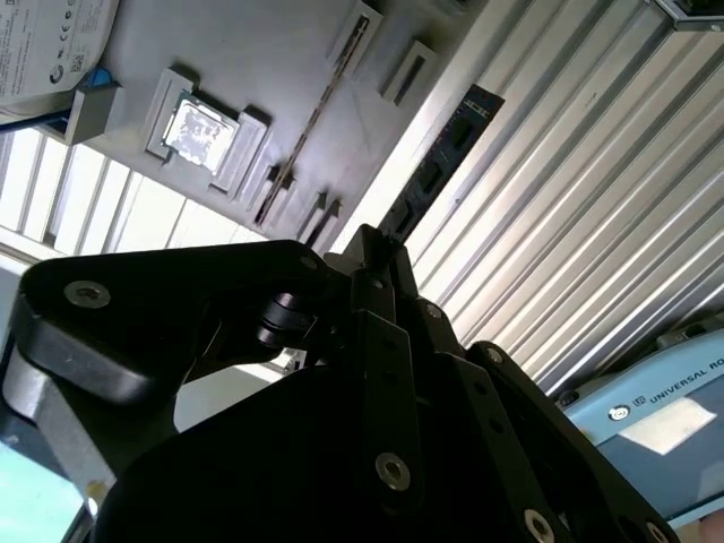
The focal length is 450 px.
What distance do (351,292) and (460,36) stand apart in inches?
8.39

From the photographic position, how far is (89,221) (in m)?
0.316

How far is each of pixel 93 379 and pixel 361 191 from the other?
0.810 ft

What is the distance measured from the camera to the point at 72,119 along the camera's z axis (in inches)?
9.41

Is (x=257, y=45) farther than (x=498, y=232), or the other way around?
(x=498, y=232)

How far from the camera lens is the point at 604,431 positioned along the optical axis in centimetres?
36.0

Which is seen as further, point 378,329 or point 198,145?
point 198,145

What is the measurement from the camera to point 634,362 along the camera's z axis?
379mm

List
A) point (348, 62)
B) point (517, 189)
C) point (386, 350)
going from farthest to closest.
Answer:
1. point (517, 189)
2. point (348, 62)
3. point (386, 350)

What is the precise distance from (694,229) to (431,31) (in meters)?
0.236

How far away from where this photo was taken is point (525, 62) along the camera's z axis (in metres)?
0.267

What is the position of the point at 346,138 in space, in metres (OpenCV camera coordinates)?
(-0.009, -0.083, 0.282)

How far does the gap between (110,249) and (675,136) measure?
0.400m

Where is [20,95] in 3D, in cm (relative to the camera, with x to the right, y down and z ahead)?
(-15.8, -8.1, 20.5)

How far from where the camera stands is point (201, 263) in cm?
9.2

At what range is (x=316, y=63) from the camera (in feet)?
0.854

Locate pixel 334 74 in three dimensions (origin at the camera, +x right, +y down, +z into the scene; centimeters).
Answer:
(-1.6, -11.4, 25.8)

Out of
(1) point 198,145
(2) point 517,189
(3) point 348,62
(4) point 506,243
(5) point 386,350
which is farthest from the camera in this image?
(4) point 506,243

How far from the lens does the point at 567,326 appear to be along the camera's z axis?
361mm

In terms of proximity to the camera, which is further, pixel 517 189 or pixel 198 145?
pixel 517 189

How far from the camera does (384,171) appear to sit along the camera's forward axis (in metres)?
0.299

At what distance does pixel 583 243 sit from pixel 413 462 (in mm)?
307
